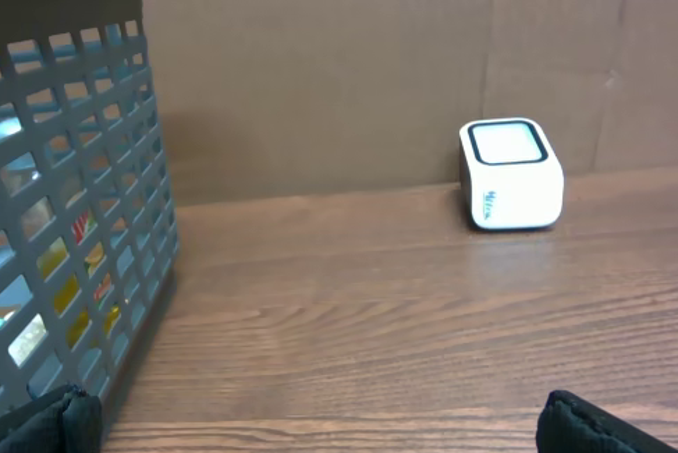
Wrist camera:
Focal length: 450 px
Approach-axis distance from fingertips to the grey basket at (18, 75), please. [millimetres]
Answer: 147mm.
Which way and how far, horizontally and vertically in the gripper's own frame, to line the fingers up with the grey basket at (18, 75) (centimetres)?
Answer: Left by 13.3cm, up by 5.4cm.
